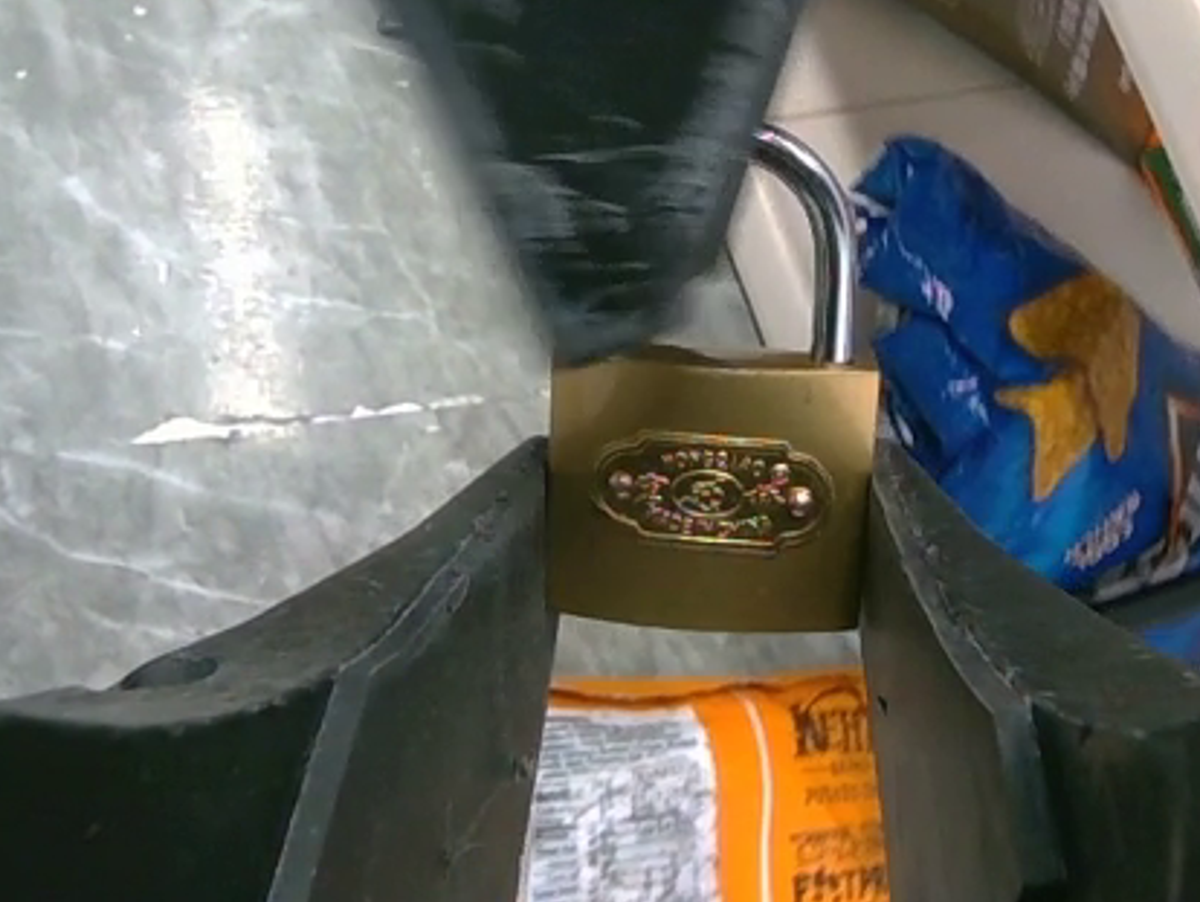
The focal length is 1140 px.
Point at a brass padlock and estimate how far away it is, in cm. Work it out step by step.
Pixel: (705, 477)
Edges: (552, 379), (876, 379)
Size in pixels = 876 - 552 = 324 px
Actual size: about 3.7 cm
Depth = focal length * actual size / size in pixels = 1140 * 3.7 / 324 = 13.0 cm
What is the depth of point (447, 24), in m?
0.09
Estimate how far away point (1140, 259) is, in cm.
56.5
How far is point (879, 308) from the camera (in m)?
0.41
